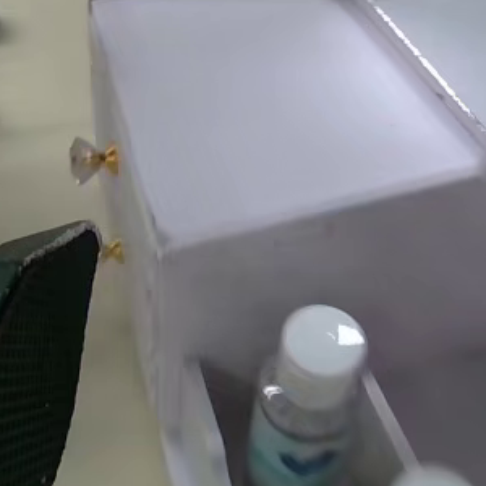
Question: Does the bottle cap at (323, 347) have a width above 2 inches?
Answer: no

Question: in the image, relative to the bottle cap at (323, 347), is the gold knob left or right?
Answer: left

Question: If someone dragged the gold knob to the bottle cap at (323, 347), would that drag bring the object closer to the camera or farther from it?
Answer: closer

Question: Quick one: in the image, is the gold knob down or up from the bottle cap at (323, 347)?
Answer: up

